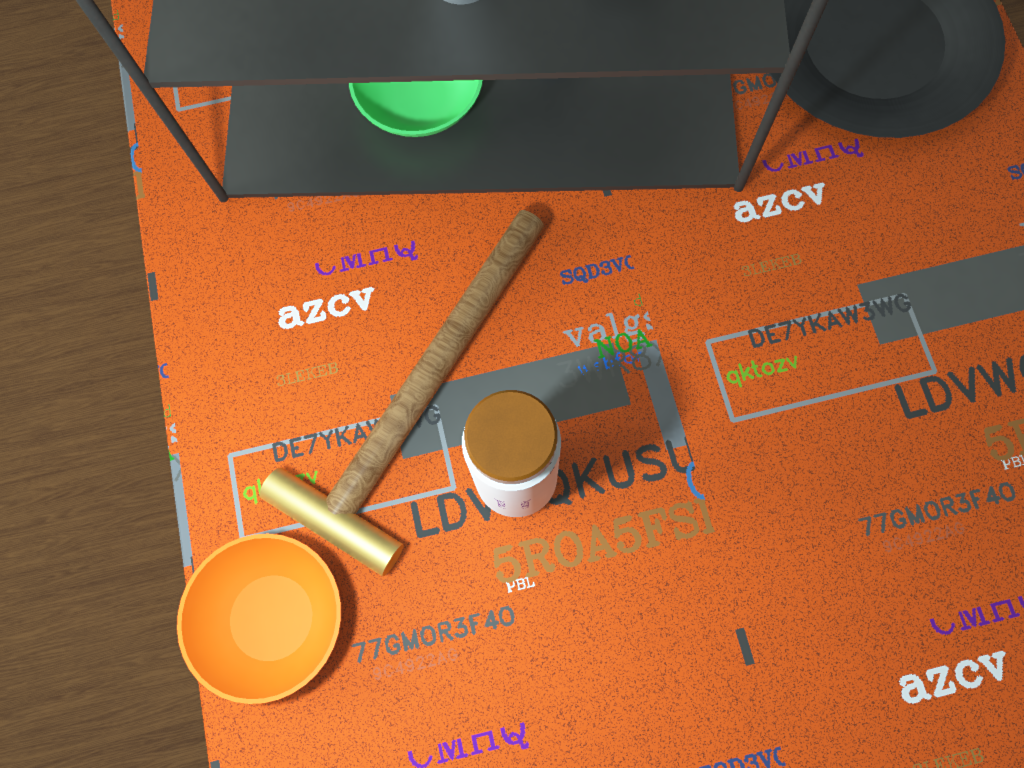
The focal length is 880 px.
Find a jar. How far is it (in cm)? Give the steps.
Location: (513, 452)
Opposite edges: (464, 453), (559, 453)
Size in pixels = 559 − 464 = 95 px
Real size ≈ 5.7 cm
Depth = focal length × real size ÷ size in pixels = 880 × 5.7 ÷ 95 = 52.8 cm
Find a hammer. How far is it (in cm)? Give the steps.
Location: (400, 416)
Opposite edges: (320, 536), (529, 212)
Size in pixels = √((529 − 320)² + (536 − 212)²) = 386 px
Real size ≈ 29.7 cm
Depth = focal length × real size ÷ size in pixels = 880 × 29.7 ÷ 386 = 67.7 cm
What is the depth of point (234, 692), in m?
0.600
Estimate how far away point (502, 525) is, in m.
0.656
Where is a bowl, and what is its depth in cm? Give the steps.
Location: (259, 618)
Opposite edges: (259, 534), (259, 702)
Size in pixels = 702 − 534 = 168 px
Real size ≈ 11.4 cm
Depth = focal length × real size ÷ size in pixels = 880 × 11.4 ÷ 168 = 59.7 cm
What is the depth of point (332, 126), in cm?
75.0
